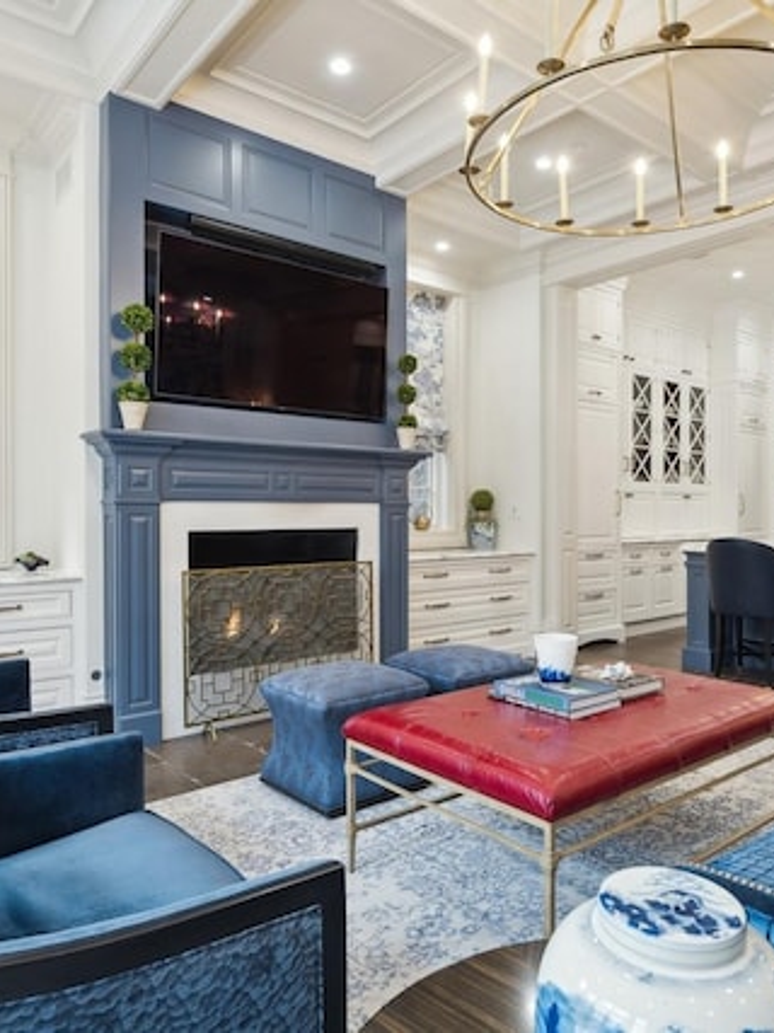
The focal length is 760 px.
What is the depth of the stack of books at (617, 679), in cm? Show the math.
Edges: (584, 665), (657, 693)
True size: about 26.1 cm
Size in the image = sqrt((657 - 584)^2 + (693 - 665)^2) = 78 px
Depth = focal length * true size / size in the image = 760 * 26.1 / 78 = 254.3 cm
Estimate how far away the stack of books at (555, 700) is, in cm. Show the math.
Edges: (489, 693), (622, 701)
True size: about 40.7 cm
Size in the image = sqrt((622 - 489)^2 + (701 - 693)^2) = 133 px
Depth = focal length * true size / size in the image = 760 * 40.7 / 133 = 232.6 cm
